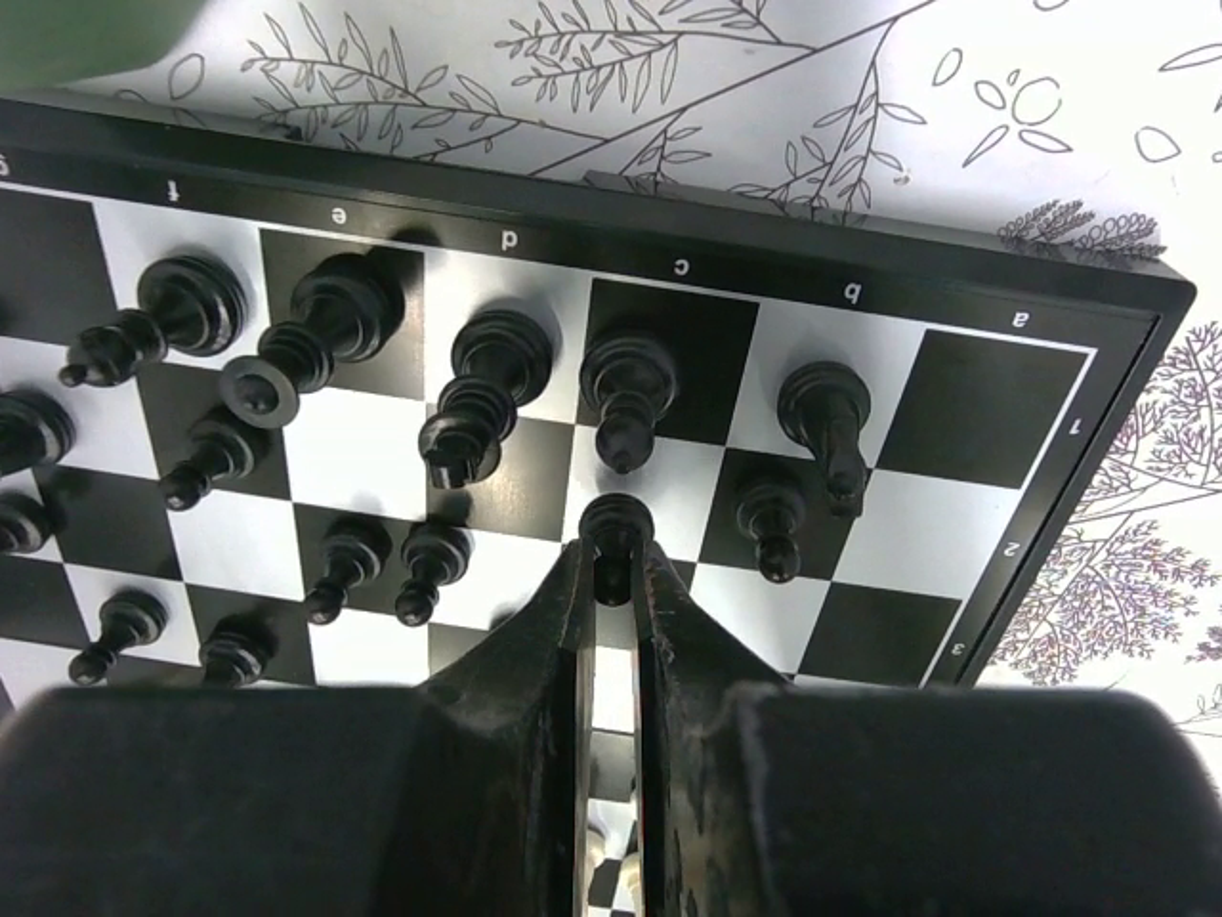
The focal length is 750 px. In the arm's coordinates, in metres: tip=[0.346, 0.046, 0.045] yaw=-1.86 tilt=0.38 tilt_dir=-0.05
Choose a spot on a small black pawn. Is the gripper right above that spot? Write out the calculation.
Small black pawn: pixel (134, 616)
Where the gripper would land: (609, 564)
Gap right in the image ≈ -0.124 m
Gap up in the image ≈ -0.035 m
Image right, in the arm's axes = (cos(yaw), sin(yaw)) = (cos(-1.86), sin(-1.86)) = (-0.285, -0.958)
Image up, in the arm's axes = (-sin(yaw), cos(yaw)) = (0.958, -0.285)
Move = gap right × image right + gap up × image up = -0.124 × (-0.285, -0.958) + (-0.035) × (0.958, -0.285) = (0.002, 0.129) m
New position = tip + move = (0.346, 0.046) + (0.002, 0.129) = (0.348, 0.175) m
Length of the move = √(0.002² + 0.129²) = 0.129 m
Lined up (within 0.02 m)? 0.129 ≥ 0.02, so no
